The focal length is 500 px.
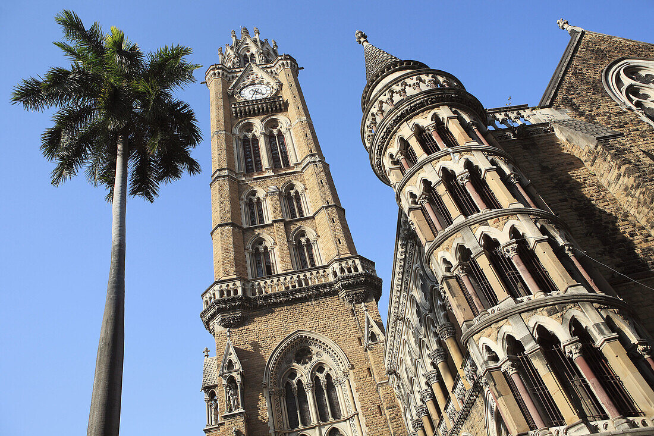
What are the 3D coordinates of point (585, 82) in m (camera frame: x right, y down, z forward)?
(8.76, -4.60, 16.78)

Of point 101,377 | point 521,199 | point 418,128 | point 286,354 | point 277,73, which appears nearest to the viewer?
point 101,377

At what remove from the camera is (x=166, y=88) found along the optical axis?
48.8ft

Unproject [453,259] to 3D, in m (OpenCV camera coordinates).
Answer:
(2.78, 0.90, 10.84)

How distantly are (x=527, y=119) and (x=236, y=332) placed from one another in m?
15.4

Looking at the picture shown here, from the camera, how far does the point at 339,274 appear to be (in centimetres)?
2478

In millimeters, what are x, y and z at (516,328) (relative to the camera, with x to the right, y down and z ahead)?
(3529, 2050, 9227)

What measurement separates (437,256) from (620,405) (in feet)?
14.7

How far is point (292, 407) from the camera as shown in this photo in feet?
71.2

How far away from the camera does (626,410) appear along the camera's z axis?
8070 millimetres

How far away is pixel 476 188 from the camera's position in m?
11.8

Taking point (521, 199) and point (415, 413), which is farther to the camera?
point (415, 413)

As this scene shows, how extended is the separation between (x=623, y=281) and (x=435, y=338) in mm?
4788

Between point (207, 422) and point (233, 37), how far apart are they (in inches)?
1447

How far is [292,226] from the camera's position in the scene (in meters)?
29.0

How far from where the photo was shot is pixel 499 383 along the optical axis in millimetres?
9117

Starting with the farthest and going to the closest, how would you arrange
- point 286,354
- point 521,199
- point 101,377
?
point 286,354 > point 521,199 > point 101,377

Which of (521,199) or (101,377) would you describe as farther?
(521,199)

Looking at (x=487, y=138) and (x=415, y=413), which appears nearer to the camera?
(x=487, y=138)

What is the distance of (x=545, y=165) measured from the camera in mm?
14234

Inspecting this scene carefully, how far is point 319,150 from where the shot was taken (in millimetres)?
32844

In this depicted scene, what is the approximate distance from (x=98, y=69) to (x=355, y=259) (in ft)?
50.2

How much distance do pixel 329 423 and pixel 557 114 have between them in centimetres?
1512
